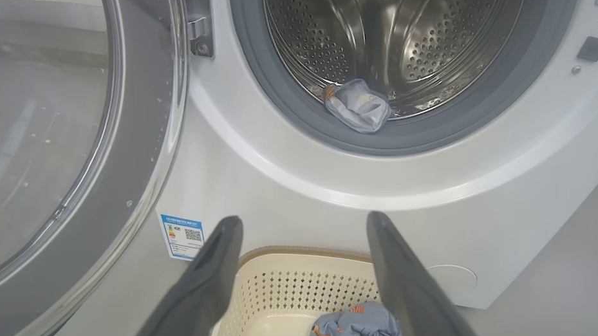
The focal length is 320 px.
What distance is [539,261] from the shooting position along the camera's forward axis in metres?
0.653

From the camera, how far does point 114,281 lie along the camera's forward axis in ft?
1.786

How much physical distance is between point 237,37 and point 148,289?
1.451 feet

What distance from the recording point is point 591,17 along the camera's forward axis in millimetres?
270

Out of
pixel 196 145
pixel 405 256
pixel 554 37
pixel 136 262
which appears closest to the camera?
pixel 405 256

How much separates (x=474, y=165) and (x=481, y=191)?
35 millimetres

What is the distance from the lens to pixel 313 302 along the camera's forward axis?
1.697ft

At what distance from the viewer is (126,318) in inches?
19.65

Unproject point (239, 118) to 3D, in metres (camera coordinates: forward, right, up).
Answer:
(0.384, -0.070, 0.059)

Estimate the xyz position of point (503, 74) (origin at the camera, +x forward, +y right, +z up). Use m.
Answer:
(0.324, 0.216, 0.099)

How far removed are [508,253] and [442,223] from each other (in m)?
0.120

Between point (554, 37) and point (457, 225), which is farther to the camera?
point (457, 225)

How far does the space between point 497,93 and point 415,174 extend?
132 millimetres

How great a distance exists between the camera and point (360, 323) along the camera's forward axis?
443 millimetres

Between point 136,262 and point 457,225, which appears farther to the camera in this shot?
point 136,262

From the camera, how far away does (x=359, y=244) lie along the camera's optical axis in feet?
1.549

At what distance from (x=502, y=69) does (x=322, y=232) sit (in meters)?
0.304

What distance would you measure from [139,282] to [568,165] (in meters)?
0.646

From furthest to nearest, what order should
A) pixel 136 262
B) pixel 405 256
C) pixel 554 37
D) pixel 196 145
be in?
pixel 136 262 > pixel 196 145 > pixel 554 37 > pixel 405 256

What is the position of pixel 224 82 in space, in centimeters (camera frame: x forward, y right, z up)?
(35.8, -8.2, 9.6)

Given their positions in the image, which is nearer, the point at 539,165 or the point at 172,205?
the point at 539,165

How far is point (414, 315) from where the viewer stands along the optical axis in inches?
2.98

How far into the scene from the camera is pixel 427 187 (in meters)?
0.410
